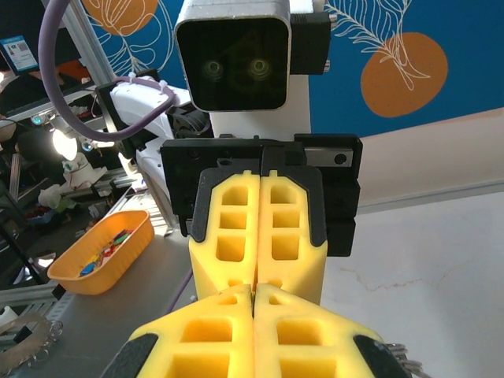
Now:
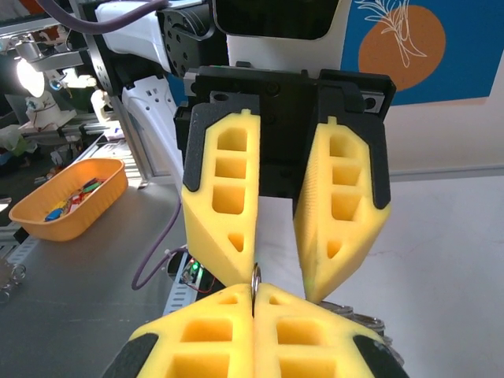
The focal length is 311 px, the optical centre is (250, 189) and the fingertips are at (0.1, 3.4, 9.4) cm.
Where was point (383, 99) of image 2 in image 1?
[352, 154]
